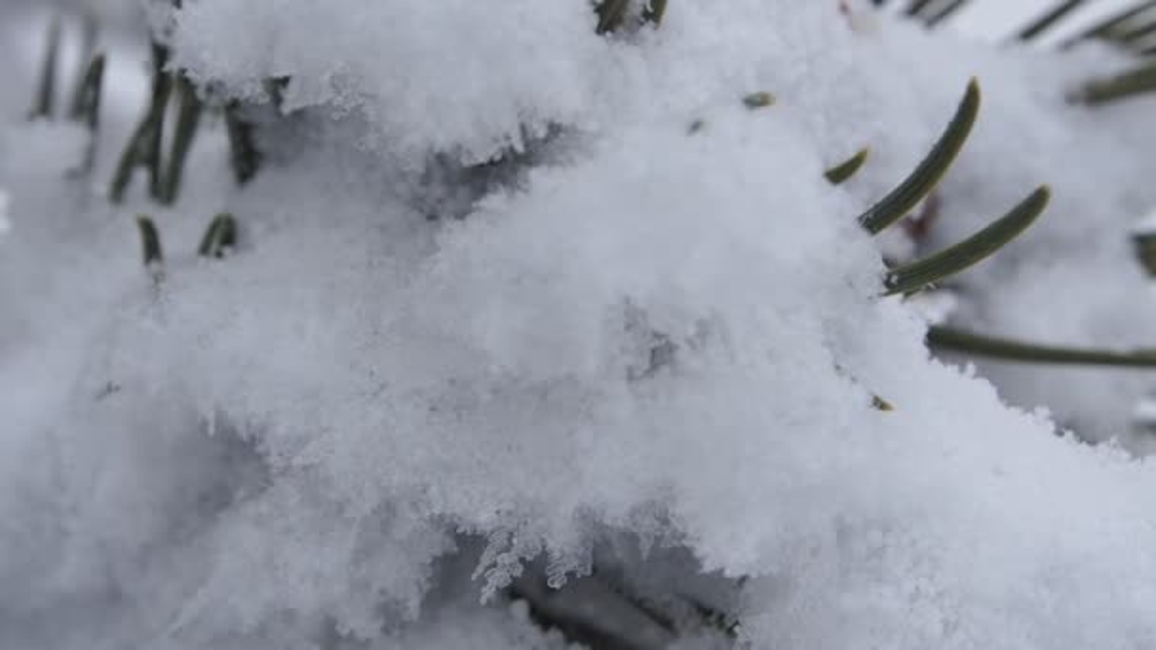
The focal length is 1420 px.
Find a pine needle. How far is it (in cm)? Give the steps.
Location: (968, 248)
Endpoints: (886, 293), (1050, 198)
Apparent span = √((1050 − 886)² + (293 − 198)²) = 190 px
True span ≈ 1.4 cm
Depth = focal length × true span / apparent span = 1420 × 1.4 / 190 = 10.5 cm
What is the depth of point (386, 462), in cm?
11.0
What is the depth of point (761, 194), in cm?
10.4
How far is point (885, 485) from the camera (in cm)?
10.6
